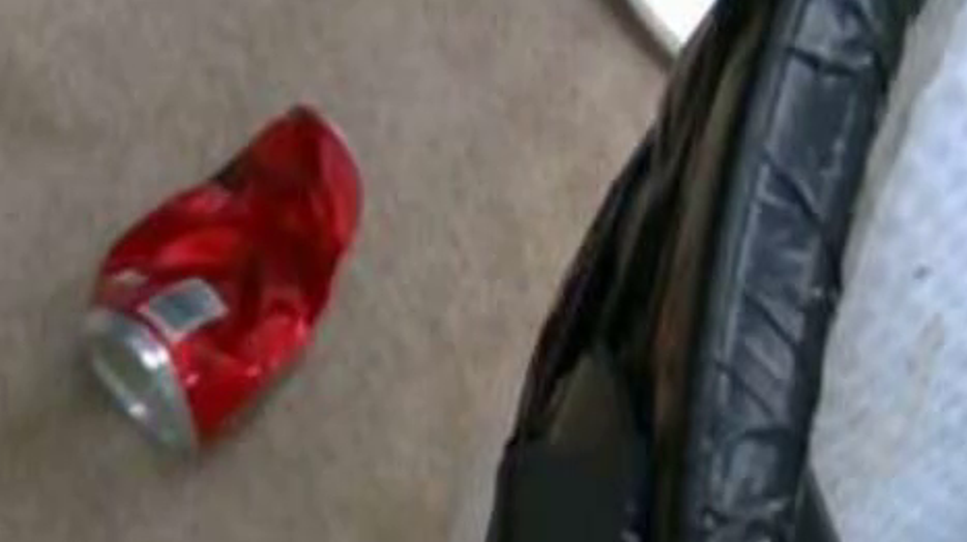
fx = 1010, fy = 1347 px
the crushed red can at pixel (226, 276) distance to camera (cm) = 40.4
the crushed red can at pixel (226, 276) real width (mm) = 78
